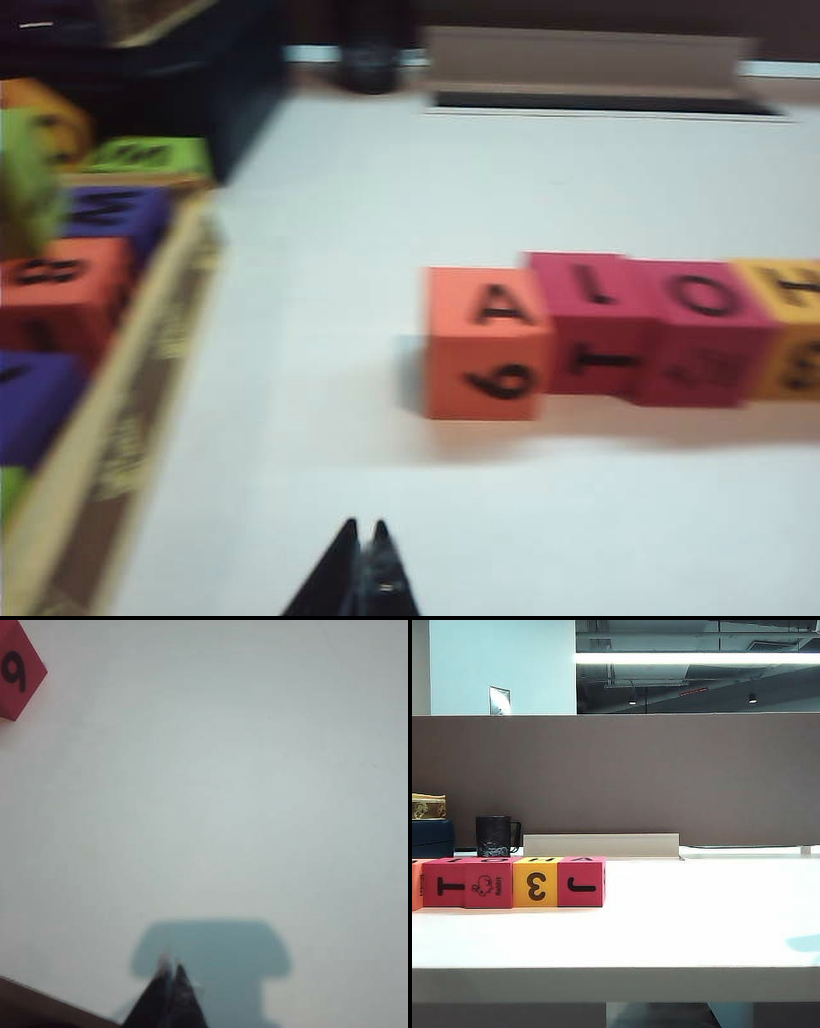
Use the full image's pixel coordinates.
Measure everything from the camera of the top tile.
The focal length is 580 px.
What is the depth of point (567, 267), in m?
0.28
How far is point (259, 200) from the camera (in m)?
0.43
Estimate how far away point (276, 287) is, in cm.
34.5
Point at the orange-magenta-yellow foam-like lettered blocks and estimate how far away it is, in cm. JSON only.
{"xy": [487, 342], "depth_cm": 24.0}
